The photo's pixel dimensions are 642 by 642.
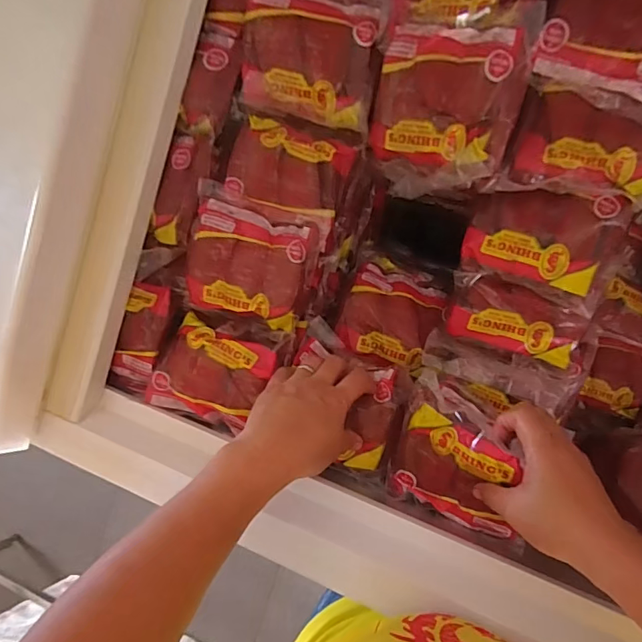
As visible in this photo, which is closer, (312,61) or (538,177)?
(538,177)

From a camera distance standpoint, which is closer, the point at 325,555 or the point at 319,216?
the point at 325,555

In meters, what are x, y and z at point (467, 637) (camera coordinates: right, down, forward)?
(0.097, 0.212, 0.271)

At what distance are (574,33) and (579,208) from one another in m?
0.135

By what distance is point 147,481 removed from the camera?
473 mm

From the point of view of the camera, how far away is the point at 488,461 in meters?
0.348

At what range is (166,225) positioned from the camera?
18.96 inches

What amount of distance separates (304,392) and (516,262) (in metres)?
0.229

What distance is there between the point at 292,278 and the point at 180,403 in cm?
16.9

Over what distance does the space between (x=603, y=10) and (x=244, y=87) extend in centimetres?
31.2

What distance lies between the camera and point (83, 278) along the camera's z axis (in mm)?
469

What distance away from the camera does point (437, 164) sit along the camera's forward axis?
1.377ft

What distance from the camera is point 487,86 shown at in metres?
0.400

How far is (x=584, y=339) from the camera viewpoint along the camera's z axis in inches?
16.12

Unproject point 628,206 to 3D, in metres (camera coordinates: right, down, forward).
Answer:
(0.256, -0.094, 0.376)

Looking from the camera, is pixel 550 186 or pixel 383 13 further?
pixel 383 13

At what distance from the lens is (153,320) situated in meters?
0.491

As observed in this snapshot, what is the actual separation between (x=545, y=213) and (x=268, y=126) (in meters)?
0.270

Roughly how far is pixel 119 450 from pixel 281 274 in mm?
249

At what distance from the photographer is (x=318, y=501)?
392 mm

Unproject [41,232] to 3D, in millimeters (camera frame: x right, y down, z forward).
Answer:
(-234, -69, 439)
